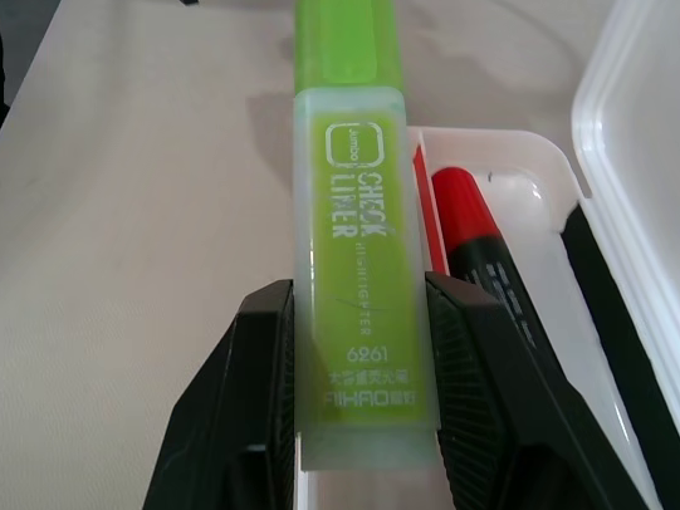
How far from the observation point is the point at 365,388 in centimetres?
8.0

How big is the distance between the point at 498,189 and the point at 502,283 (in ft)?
0.228

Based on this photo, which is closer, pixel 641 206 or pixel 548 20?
pixel 641 206

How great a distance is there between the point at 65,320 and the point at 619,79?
0.205 meters

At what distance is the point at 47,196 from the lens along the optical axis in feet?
0.595

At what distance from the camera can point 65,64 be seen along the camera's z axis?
8.92 inches

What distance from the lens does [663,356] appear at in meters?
0.143

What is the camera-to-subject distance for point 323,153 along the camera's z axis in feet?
0.325

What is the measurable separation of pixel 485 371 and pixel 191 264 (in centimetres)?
12.7

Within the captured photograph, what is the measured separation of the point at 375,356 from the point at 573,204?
0.141m

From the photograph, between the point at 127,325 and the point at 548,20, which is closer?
the point at 127,325

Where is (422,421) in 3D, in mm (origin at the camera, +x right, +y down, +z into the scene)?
(14, 28, 83)

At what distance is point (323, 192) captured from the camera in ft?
0.313

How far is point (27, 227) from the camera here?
172 mm

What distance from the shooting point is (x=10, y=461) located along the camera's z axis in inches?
5.06

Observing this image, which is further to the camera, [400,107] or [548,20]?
[548,20]

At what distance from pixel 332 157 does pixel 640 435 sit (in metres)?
0.121

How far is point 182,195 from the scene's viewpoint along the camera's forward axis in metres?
0.187

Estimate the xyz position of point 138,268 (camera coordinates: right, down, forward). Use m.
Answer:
(-0.070, 0.005, 0.167)

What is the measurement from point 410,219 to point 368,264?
16 millimetres

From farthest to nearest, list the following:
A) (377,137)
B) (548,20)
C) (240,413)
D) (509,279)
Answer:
(548,20), (509,279), (377,137), (240,413)

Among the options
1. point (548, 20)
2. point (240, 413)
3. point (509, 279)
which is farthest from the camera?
point (548, 20)

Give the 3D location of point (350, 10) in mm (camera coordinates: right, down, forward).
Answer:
(2, -57, 115)
